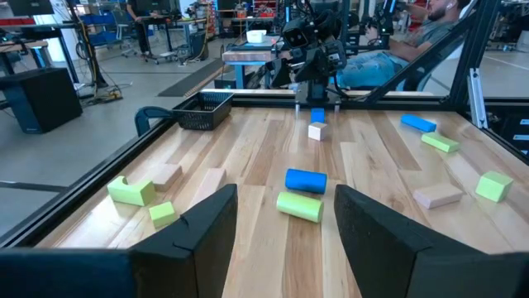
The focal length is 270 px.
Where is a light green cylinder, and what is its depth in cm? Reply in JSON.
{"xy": [303, 207], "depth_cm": 36.5}
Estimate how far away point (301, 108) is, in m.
0.764
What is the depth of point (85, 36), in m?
3.715
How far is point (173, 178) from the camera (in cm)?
46.2
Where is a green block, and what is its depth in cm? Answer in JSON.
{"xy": [494, 183], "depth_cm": 38.5}
